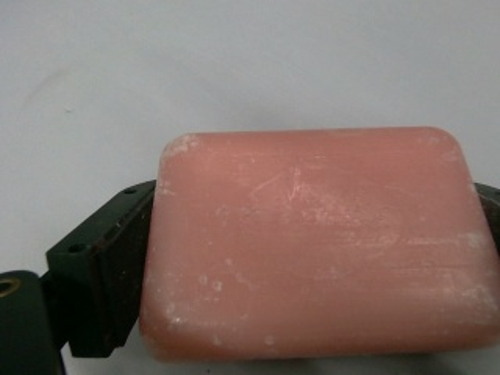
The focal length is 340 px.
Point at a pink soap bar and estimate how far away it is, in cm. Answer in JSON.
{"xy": [324, 255], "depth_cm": 6.6}
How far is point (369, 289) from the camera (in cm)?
6.3
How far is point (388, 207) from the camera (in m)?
0.071
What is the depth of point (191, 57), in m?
0.136
